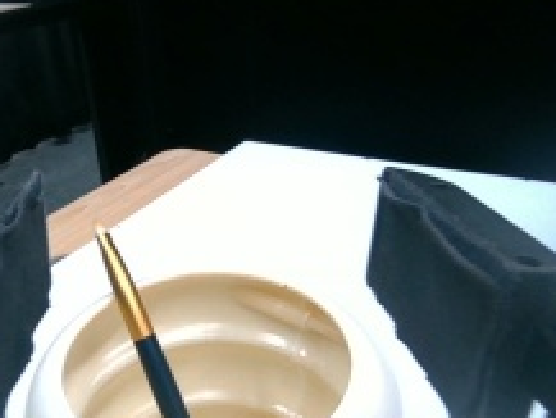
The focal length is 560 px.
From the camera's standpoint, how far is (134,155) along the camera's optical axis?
145.6cm

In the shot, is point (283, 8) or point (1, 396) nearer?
point (1, 396)

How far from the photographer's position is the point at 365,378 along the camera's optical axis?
0.479 feet

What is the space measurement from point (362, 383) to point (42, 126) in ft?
8.32

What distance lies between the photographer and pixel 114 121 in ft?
4.66

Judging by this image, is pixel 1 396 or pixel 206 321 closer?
pixel 1 396

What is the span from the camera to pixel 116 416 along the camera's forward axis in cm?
18.1

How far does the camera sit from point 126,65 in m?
1.29

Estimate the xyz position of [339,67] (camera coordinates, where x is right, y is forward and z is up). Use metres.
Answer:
(0.092, 0.925, 0.223)

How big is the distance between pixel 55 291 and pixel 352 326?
0.25 meters

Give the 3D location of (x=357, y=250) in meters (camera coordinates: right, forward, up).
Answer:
(0.052, 0.394, -0.028)

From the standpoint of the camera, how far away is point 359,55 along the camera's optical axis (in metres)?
0.89

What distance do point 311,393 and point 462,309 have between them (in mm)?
110

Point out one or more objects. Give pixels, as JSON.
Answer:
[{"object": "gold-tipped dark pen", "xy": [147, 357]}]

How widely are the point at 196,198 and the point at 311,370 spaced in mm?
299

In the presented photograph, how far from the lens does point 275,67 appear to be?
1.01m

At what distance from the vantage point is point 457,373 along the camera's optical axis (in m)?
0.10

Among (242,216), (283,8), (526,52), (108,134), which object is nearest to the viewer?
(242,216)
